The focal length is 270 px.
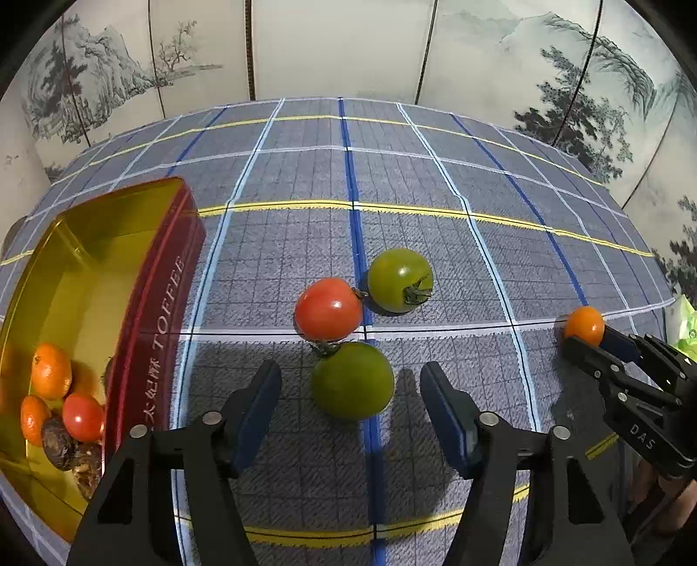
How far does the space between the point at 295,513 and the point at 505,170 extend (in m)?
0.407

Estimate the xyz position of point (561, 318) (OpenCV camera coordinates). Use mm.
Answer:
(170, 19, 164)

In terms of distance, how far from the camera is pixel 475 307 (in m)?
0.164

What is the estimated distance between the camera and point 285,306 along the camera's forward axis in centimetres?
15.4

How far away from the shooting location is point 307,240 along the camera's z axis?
0.603 feet

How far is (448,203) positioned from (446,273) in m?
0.087

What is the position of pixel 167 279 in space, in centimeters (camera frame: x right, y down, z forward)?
(-10.2, -0.8, 12.5)

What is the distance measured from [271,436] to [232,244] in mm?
132

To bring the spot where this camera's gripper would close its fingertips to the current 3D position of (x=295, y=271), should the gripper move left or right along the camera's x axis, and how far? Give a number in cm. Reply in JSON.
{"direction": "left", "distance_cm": 3.4}

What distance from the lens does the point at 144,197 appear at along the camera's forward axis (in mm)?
150

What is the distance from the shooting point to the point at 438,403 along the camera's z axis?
0.283 ft

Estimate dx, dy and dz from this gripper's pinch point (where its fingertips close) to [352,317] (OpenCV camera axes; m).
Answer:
(0.002, -0.024, 0.000)

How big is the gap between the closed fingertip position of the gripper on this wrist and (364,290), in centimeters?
5.1

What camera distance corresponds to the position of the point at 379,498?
10.0 cm

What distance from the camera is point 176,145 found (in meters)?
0.274

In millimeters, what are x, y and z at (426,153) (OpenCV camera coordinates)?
(92, -168, 278)

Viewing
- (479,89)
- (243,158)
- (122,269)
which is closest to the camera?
(122,269)

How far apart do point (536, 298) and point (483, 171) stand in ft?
0.607

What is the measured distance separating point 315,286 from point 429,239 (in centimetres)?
10.6

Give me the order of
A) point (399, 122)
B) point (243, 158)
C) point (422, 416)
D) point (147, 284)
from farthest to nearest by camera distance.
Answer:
point (399, 122)
point (243, 158)
point (422, 416)
point (147, 284)

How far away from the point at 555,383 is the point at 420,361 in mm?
105

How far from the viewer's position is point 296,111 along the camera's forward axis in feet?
1.098

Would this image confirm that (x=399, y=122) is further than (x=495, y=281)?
Yes

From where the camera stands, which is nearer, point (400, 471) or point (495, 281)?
point (400, 471)

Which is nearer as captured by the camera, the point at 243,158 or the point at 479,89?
the point at 243,158

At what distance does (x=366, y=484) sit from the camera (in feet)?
0.340

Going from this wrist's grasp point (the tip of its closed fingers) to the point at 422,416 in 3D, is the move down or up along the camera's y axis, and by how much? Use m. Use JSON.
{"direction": "down", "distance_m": 0.028}
